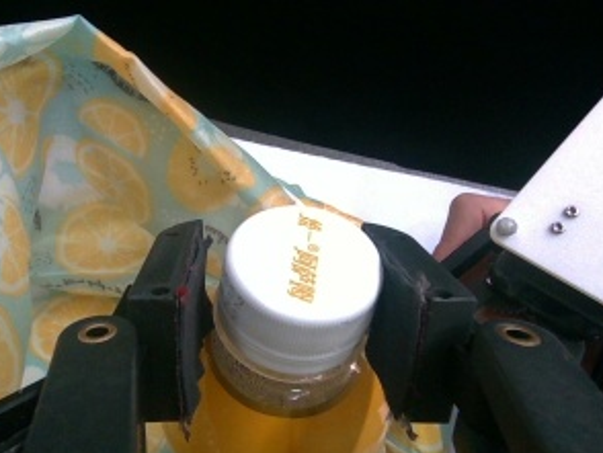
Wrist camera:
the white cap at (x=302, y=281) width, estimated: 29 millimeters
